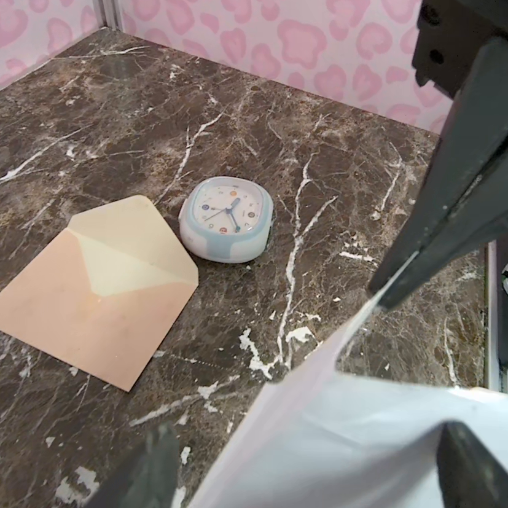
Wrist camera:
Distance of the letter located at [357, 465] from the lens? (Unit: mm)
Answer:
98 mm
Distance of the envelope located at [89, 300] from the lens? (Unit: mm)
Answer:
398 mm
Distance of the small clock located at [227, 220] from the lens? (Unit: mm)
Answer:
446 mm
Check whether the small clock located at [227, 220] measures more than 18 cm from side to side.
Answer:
no
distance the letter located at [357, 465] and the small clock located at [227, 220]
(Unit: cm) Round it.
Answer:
36 cm
